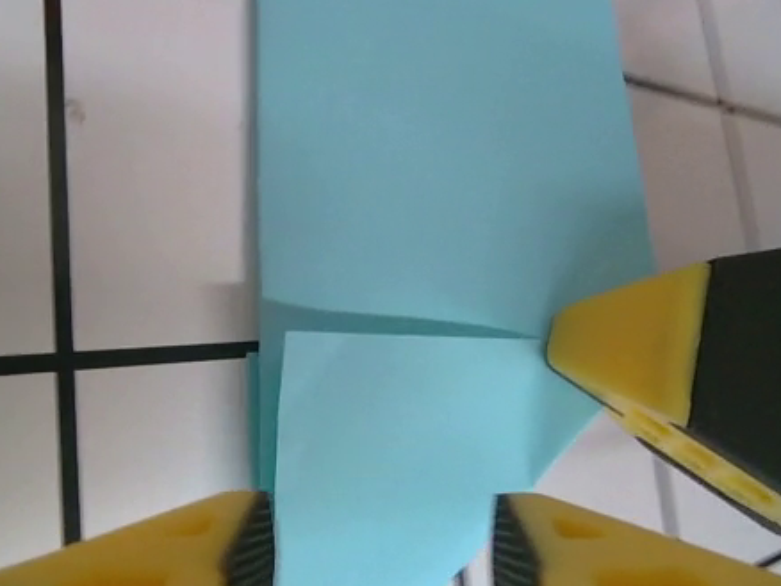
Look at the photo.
the turquoise-blue paper plane at (450, 179) forward distance from tips along the gripper's axis: 12 cm
side shift to align with the turquoise-blue paper plane at (450, 179): Right 2 cm
